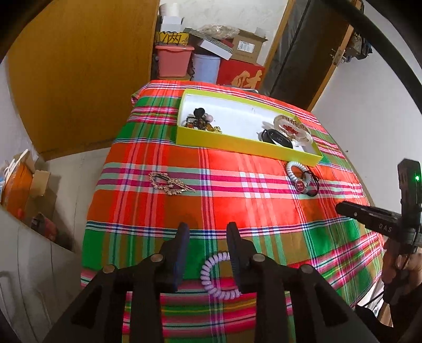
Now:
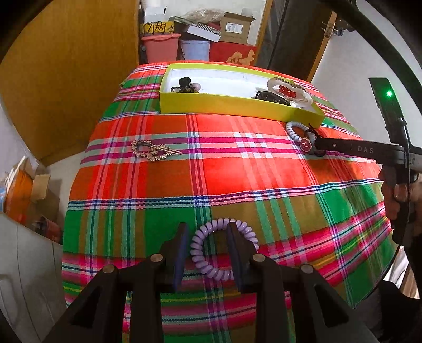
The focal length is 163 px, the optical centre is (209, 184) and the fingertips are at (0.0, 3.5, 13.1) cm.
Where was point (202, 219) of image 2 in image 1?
[210, 251]
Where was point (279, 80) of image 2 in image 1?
[285, 119]
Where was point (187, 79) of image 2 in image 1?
[201, 111]
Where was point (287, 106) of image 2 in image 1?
[289, 149]
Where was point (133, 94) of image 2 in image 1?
[148, 115]
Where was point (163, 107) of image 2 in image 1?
[178, 139]
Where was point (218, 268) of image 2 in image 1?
[221, 290]
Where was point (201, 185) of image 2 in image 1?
[210, 220]
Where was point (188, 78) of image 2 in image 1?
[202, 110]
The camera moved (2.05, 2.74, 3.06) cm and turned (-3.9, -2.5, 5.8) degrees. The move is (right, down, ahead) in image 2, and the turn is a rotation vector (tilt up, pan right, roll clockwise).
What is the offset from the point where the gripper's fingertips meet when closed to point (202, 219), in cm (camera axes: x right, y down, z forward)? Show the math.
Match in image 1: (210, 251)
Lens distortion: small
Without the rotation = (210, 251) rotated by (3.9, 2.5, -5.8) degrees = (223, 238)
Shift in x = 223 - 202 = 21 px
Pixels from centre = 223 - 209 = 14 px
Depth = (focal length · move right - pixels from centre · move ahead) / shift = (163 · 2.05 - 14 · 3.06) / 21 = (334.15 - 42.84) / 21 = 291.31 / 21 = 13.9 cm
Right of the camera = (x - centre x) · depth / focal length = (202 - 209) · 13.9 / 163 = -0.6 cm
Down from the camera = (y - centre y) · depth / focal length = (219 - 184) · 13.9 / 163 = 3.0 cm
Offset = (right, down, depth) - fingertips = (-0.6, 3.0, 13.9) - (0.0, 3.5, 13.1) = (-0.6, -0.5, 0.8) cm
If I closed now, would that point be between the fingertips? maybe
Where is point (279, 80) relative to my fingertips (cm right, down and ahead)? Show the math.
Match in image 1: (285, 119)
Lens distortion: too large to triangulate
Depth by eye ≈ 22.7 cm
Right of the camera ≈ 12.5 cm
Down from the camera ≈ -18.4 cm
Offset = (right, down, depth) - fingertips = (12.5, -18.4, 22.7) - (0.0, 3.5, 13.1) = (12.5, -21.9, 9.6) cm
If I closed now, would that point be between the fingertips? no
